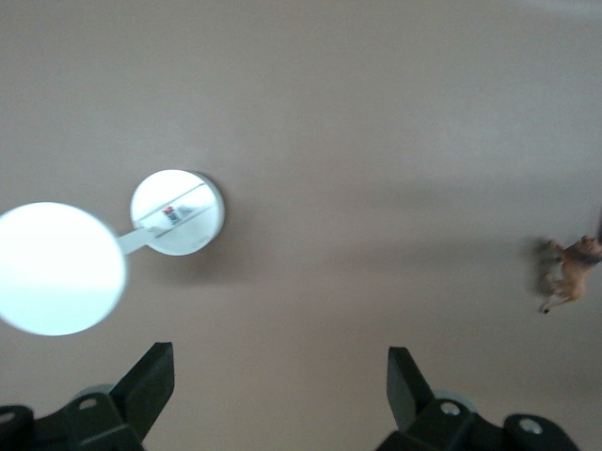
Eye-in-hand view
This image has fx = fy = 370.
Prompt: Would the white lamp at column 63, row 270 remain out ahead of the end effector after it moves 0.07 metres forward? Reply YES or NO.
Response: YES

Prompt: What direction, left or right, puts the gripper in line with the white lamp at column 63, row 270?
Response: Left

